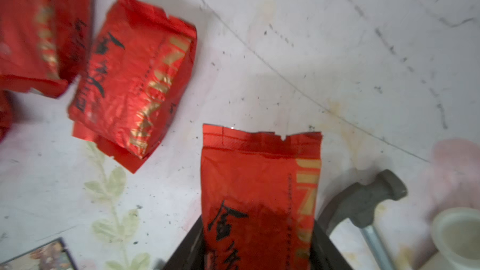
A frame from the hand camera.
What's the left-right and up-down distance between where the gripper is pointing and the red packet located at (258, 200)? Use a full sentence.
Lining up the fingers on the red packet located at (258, 200) means moving them 1 millimeter to the right and 34 millimeters up.
I'd like to know the vertical offset, gripper frame, from my fingers' line to the red tea bag located at (135, 78). Use a full sentence.
The TCP, moving up or down in the tool frame to center on the red tea bag located at (135, 78), needs to go 61 millimeters up.
Q: lateral offset of the red tea bag located at (135, 78) from the end effector's fingertips. Use a full sentence.
The lateral offset of the red tea bag located at (135, 78) from the gripper fingertips is 68 millimeters to the left.
Would the gripper still be short of the red tea bag located at (135, 78) after advancing 80 millimeters in the direction it points? Yes or no?
No.
